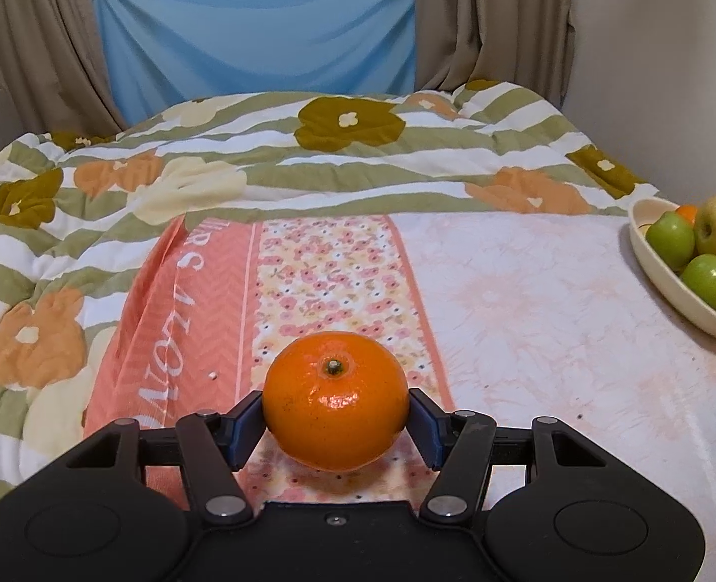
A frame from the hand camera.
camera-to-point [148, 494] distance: 5.6 centimeters.
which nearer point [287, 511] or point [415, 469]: Point [287, 511].
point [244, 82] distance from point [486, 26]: 87.6 centimeters.
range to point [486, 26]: 94.1 centimeters.
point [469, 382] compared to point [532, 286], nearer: Point [469, 382].
